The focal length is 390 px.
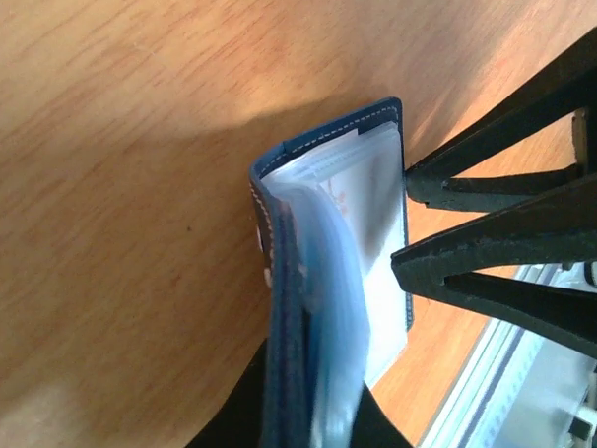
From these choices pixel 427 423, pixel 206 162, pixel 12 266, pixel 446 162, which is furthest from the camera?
pixel 427 423

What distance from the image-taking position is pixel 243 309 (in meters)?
0.116

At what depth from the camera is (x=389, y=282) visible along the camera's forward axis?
0.147 m

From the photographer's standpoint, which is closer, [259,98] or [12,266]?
[12,266]

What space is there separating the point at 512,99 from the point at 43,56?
129 mm

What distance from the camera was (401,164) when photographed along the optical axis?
14.3 centimetres

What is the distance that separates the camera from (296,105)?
111 millimetres

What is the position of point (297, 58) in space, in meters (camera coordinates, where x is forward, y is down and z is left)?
(0.108, -0.046, 0.000)

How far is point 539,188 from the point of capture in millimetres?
142

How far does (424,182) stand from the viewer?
0.147m

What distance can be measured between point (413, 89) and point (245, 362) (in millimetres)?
115

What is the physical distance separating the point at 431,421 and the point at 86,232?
0.779 feet

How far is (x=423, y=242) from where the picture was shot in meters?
0.113

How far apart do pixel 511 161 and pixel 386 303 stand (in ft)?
0.451

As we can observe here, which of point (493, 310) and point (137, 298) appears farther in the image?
point (493, 310)

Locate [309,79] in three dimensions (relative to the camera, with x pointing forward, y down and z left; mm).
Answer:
(112, -42, -3)

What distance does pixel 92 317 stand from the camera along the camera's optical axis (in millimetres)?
87

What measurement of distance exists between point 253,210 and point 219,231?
12mm

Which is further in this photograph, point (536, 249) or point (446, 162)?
point (446, 162)

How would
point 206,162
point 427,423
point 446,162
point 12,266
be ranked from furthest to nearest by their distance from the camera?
point 427,423, point 446,162, point 206,162, point 12,266

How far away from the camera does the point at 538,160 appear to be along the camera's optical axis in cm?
25.5

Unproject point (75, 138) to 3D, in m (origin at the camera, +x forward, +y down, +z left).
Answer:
(0.077, -0.017, 0.045)

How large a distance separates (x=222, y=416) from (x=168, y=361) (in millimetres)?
49
